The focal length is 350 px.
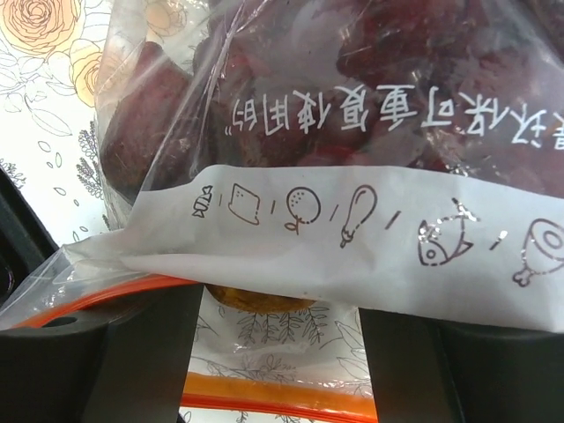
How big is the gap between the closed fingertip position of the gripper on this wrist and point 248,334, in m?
0.041

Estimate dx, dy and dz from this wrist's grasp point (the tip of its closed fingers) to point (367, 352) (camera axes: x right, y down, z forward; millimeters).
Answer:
(33, 31, -24)

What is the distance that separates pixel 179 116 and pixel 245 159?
37 mm

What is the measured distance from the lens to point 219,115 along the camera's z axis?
0.329 feet

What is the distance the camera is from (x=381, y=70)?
0.255ft

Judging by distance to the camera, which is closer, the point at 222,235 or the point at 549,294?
the point at 549,294

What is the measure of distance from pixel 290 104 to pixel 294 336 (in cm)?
11.2

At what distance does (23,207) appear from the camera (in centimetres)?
16.0

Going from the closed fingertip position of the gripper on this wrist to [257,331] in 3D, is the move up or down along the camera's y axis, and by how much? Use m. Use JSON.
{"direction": "down", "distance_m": 0.035}

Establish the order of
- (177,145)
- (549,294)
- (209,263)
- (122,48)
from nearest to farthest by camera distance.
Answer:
(549,294) < (209,263) < (177,145) < (122,48)

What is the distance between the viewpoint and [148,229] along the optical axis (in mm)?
104

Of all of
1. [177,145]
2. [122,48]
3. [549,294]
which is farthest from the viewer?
[122,48]

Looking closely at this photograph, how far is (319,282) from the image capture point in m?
0.075

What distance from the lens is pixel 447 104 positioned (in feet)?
0.238

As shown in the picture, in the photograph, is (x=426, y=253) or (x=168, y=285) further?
(x=168, y=285)

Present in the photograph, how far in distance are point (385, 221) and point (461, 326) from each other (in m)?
0.024

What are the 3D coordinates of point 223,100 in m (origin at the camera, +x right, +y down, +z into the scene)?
(-0.017, -0.034, 0.101)

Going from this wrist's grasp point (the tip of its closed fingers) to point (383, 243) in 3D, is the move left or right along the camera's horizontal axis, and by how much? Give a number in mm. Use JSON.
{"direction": "right", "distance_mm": 22}

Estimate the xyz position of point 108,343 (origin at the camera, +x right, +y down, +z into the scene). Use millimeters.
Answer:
(-34, 25, 67)

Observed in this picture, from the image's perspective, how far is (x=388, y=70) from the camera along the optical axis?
0.077 meters

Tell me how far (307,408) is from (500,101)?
0.147 m

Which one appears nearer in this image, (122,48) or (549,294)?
(549,294)

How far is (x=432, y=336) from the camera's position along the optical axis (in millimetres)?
71

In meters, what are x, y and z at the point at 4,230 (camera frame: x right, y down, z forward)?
(-0.130, 0.007, 0.160)

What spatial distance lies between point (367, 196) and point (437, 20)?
1.66 inches

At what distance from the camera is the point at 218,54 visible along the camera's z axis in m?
0.109
